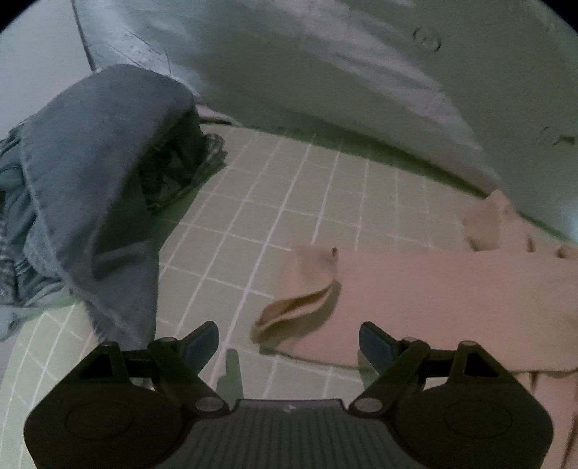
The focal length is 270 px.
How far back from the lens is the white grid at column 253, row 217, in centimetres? Around 25.0 centimetres.
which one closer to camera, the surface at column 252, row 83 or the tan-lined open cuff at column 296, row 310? The tan-lined open cuff at column 296, row 310.
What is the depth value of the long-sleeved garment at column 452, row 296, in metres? Around 0.210 metres.
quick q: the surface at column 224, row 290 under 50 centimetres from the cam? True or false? True.
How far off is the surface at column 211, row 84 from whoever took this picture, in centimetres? Around 30.3 centimetres.
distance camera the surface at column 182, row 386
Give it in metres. Around 0.067 metres.
